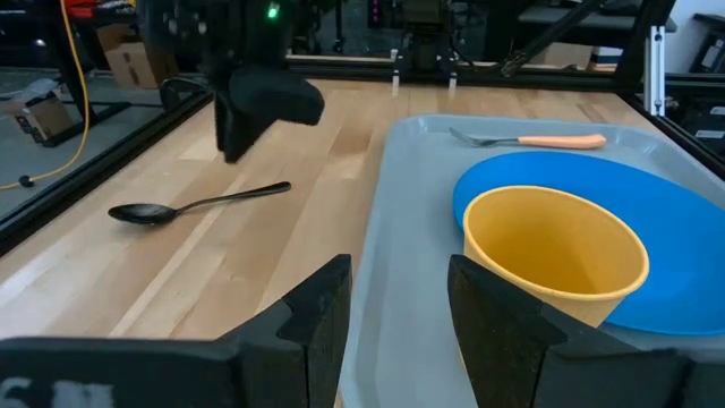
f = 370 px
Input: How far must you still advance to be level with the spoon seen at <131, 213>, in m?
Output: 0.213
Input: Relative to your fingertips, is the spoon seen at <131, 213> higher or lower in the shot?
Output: higher
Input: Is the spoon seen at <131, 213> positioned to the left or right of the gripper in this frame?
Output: left
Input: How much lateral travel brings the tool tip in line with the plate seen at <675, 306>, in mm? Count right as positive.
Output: 209
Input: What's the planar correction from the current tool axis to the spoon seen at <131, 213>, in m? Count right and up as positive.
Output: -0.225, -0.064
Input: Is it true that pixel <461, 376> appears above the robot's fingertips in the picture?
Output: no
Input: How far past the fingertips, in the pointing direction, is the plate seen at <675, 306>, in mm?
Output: 122
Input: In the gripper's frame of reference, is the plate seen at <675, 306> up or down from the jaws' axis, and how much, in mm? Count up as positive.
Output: -99
